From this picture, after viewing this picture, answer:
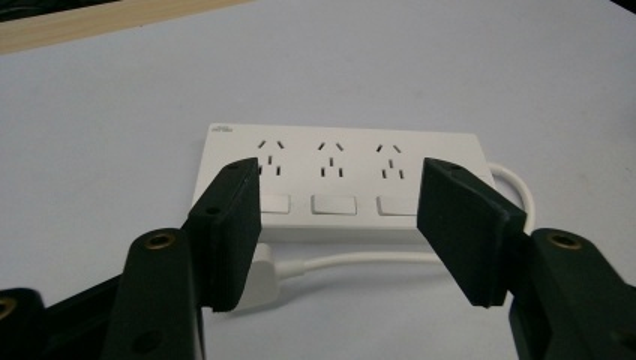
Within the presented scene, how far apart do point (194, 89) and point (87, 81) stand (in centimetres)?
9.8

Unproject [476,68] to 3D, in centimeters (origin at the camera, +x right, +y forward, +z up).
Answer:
(16.9, 34.6, 12.0)

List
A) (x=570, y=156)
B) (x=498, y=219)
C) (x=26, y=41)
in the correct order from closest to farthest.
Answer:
(x=498, y=219) → (x=570, y=156) → (x=26, y=41)

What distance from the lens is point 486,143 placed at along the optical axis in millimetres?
288

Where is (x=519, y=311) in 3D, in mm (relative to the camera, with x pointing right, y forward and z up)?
(45, 72, -29)

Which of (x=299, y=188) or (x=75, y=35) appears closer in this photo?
(x=299, y=188)

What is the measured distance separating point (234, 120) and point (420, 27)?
25.1 centimetres

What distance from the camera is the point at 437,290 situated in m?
0.216

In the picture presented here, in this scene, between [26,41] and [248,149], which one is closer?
[248,149]

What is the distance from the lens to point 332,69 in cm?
33.2

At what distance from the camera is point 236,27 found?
36.1 centimetres

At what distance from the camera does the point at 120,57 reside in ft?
1.052

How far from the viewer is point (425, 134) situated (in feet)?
0.848

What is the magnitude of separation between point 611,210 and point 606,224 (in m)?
0.016

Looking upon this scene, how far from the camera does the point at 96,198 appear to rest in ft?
0.772

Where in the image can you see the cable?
(360, 260)

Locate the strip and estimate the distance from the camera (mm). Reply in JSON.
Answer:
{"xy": [338, 173], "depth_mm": 233}

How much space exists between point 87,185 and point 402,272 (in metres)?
0.238

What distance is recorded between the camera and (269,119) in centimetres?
28.9
